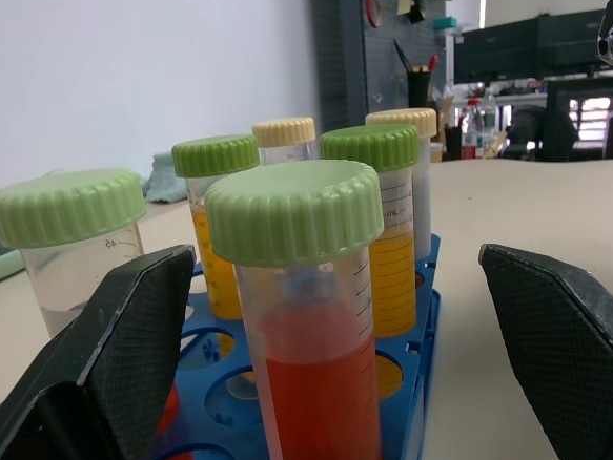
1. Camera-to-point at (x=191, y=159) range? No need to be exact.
about 18 cm
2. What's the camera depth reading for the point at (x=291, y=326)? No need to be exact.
about 9 cm
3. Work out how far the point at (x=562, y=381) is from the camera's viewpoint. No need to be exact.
about 7 cm
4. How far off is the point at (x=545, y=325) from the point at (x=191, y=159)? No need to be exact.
about 15 cm
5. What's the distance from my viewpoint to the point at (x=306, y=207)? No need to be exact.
about 8 cm
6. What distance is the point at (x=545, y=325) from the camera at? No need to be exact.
about 7 cm
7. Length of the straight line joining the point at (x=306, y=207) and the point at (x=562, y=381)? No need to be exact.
about 5 cm
